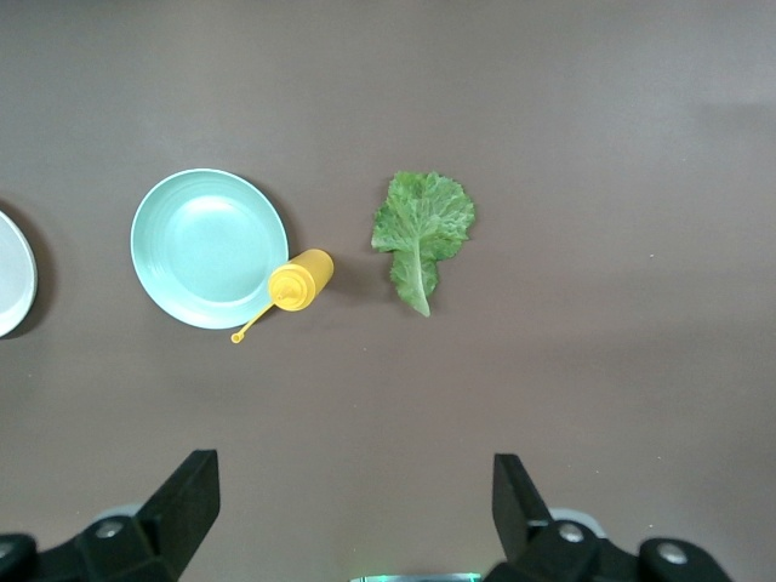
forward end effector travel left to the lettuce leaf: 16 inches
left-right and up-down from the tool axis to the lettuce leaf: 2 inches to the right / 3 inches up
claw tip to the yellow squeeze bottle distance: 12 inches
